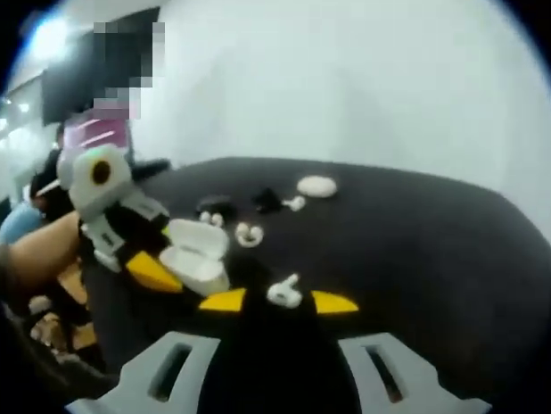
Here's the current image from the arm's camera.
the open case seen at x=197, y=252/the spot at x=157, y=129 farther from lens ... The spot at x=157, y=129
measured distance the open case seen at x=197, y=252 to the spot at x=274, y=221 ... 12.1 cm
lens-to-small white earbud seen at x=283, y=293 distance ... 11.7 cm
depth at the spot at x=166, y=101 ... 105.1 cm
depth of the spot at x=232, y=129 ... 82.2 cm
